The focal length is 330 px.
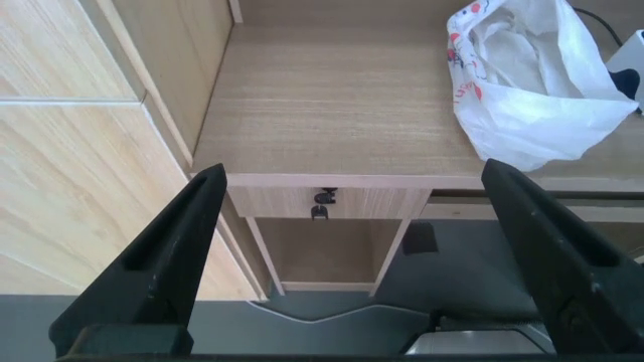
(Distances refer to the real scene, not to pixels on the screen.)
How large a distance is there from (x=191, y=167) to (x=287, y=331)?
2.375 ft

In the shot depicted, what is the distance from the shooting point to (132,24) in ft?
0.943

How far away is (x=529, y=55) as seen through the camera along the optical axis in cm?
52.8

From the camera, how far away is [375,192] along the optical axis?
0.472 m

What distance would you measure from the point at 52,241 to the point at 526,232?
769mm

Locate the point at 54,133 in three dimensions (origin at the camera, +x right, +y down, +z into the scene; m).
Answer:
(-0.288, -0.061, 0.360)

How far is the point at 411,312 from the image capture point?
1.016 meters

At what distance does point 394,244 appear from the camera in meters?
0.680

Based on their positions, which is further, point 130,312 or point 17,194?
point 17,194

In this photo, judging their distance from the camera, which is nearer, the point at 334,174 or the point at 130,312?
the point at 130,312

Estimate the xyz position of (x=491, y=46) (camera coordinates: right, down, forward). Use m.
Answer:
(0.278, -0.233, 0.545)

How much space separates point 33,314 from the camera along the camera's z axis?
3.441ft

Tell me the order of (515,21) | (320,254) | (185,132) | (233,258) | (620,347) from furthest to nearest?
(320,254), (233,258), (515,21), (185,132), (620,347)

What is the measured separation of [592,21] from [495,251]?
2.402 ft

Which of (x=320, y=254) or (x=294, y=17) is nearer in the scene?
(x=294, y=17)

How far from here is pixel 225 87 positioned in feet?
1.622

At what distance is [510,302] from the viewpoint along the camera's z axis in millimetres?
1033

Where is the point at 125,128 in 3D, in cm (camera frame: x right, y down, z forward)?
(-20.7, -6.4, 35.1)

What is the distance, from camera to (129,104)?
0.321 meters

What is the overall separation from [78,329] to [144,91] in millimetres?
311

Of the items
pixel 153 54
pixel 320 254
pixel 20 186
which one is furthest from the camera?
pixel 320 254

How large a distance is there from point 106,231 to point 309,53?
460mm

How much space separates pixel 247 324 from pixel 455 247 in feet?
2.337
